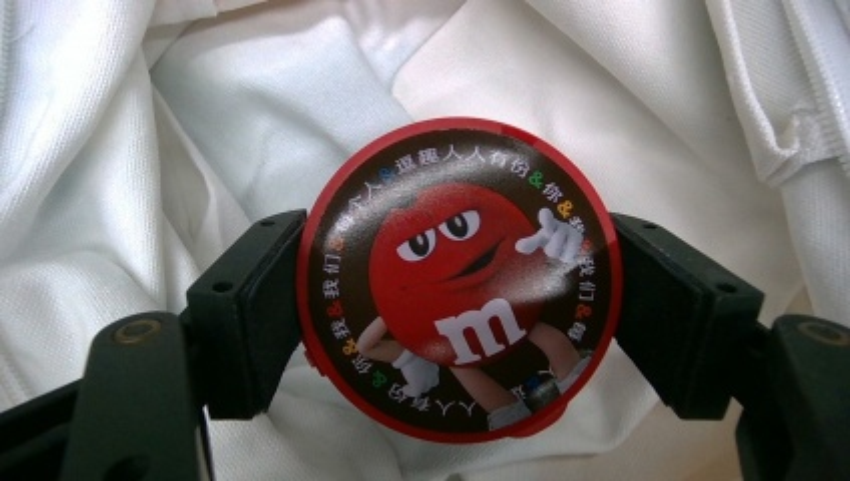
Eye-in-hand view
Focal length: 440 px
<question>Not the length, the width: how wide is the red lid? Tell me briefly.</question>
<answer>Around 6.1 cm across.</answer>
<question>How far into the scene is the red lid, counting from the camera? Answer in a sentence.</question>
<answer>It's about 8.0 cm away.</answer>
